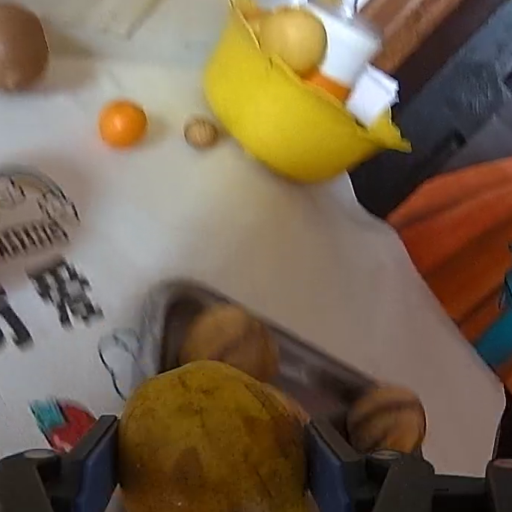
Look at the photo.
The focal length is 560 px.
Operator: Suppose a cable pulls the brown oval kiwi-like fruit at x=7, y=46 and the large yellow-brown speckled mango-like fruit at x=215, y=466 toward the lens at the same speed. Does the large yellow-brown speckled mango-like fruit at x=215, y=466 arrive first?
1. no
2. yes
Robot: 2
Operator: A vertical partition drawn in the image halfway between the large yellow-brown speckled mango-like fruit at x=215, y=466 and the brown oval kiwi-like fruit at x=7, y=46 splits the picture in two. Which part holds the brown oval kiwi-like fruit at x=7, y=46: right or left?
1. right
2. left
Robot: 2
